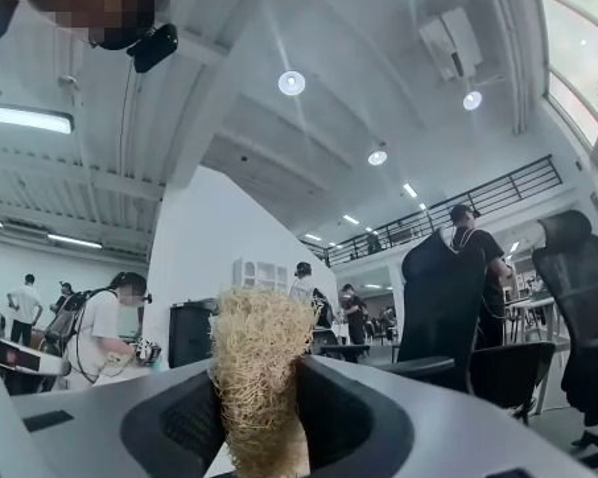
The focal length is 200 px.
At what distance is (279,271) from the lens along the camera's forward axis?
11.685ft

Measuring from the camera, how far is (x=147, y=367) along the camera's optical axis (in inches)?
40.91

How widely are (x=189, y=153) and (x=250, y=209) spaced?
224.5 cm

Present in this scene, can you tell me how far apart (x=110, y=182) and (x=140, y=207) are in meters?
0.871

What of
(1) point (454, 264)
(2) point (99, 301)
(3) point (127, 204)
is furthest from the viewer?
(3) point (127, 204)

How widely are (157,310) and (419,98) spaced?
6.838 m

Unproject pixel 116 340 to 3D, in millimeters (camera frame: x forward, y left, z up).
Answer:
(842, 1124, -623)

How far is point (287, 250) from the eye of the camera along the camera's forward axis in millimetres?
4131

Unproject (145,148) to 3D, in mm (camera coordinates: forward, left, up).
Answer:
(1711, 1621, 1033)

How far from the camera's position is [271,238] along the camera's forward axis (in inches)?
155.47

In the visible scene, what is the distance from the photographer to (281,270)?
142.28 inches

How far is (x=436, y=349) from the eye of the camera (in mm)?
615

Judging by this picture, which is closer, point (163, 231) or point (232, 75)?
point (232, 75)

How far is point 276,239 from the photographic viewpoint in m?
4.033

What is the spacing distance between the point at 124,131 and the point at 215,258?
2063mm

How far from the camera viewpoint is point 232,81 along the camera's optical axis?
1143 mm

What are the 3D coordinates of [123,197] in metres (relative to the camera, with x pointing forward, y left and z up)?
(2.319, 2.611, 0.694)

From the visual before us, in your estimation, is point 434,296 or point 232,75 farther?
point 232,75

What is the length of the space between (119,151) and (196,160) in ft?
3.290

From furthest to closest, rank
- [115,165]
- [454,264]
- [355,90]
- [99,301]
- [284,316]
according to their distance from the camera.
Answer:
[355,90] → [115,165] → [99,301] → [454,264] → [284,316]

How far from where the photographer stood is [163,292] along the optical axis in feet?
5.224

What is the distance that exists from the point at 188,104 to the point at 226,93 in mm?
525

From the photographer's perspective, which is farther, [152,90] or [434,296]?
[152,90]
